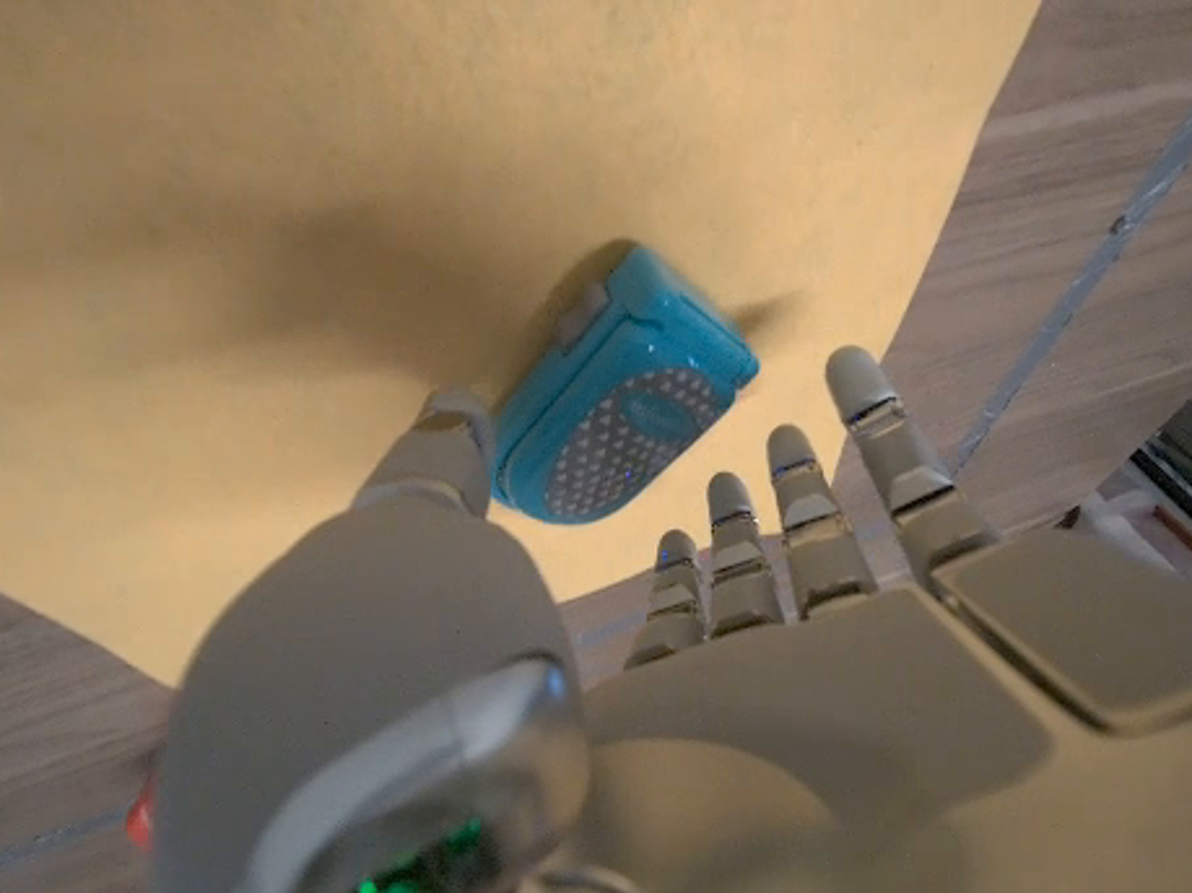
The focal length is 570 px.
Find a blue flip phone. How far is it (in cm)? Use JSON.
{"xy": [619, 424], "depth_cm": 16.6}
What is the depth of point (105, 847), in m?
0.312
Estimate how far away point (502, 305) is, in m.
0.157
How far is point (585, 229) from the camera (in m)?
0.150
